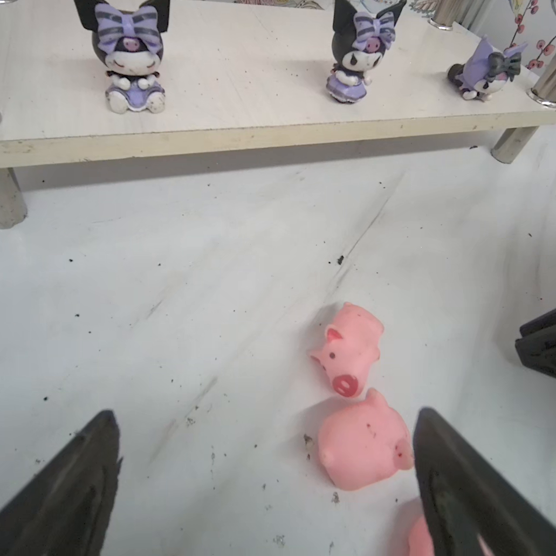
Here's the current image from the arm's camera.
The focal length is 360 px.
Scanning the picture right to left like Arabic text, which would you reach first, the purple-white figurine at pixel (127,32) or the purple figurine at pixel (490,68)?
the purple figurine
If this photo were rotated 180 degrees, would the purple figurine at pixel (490,68) end up left of centre?
yes
If the only one of the purple figurine at pixel (490,68) and the purple-white figurine at pixel (127,32) left unmoved is the one nearest the lens, is the purple-white figurine at pixel (127,32) left unmoved?
yes
